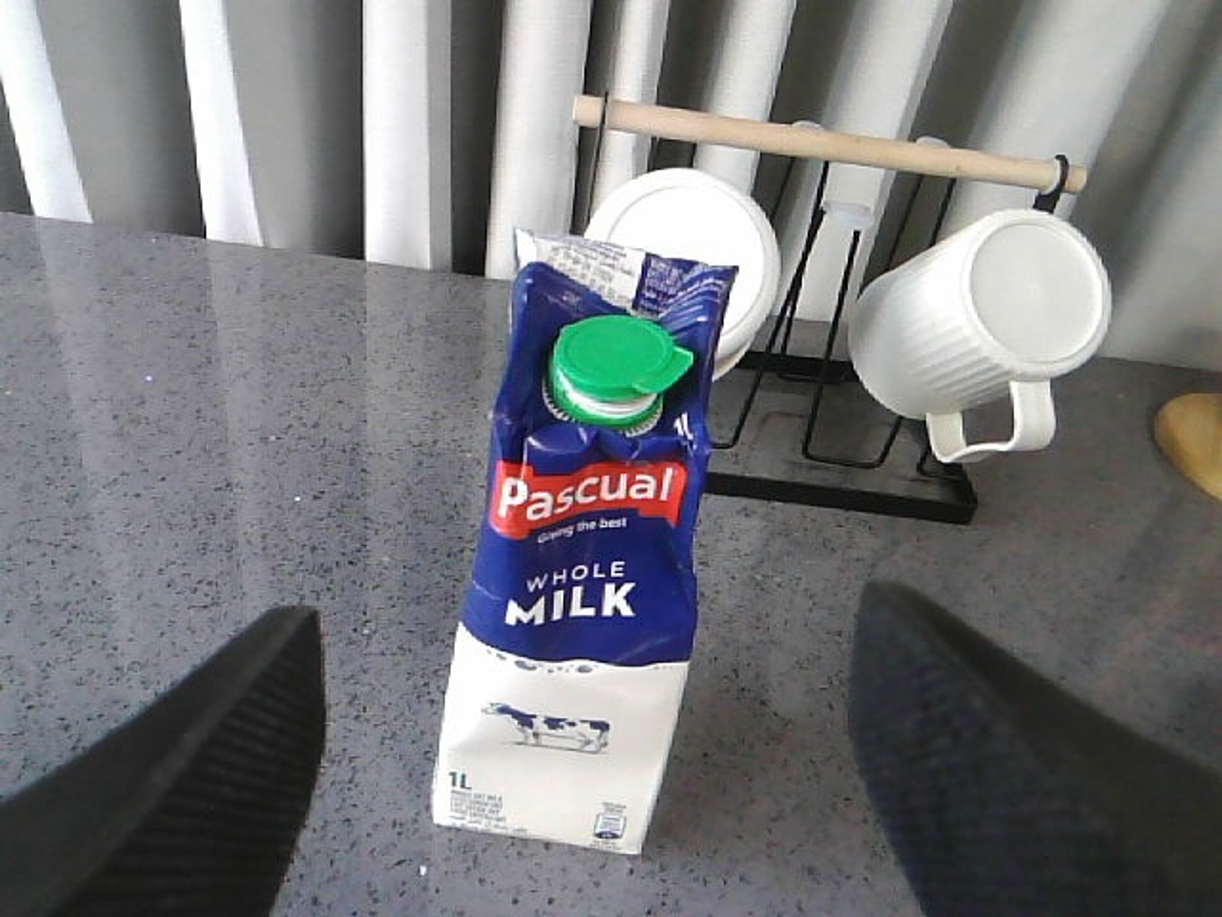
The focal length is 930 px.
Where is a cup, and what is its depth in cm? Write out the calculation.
Location: (1003, 306)
Endpoints: (887, 406), (1105, 277)
Apparent size = sqrt((1105 - 887)^2 + (406 - 277)^2) = 253 px
Physical size: about 11.3 cm
Depth = focal length * physical size / apparent size = 930 * 11.3 / 253 = 41.5 cm
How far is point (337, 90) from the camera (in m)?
0.600
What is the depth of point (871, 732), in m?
0.103
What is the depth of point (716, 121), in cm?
44.1
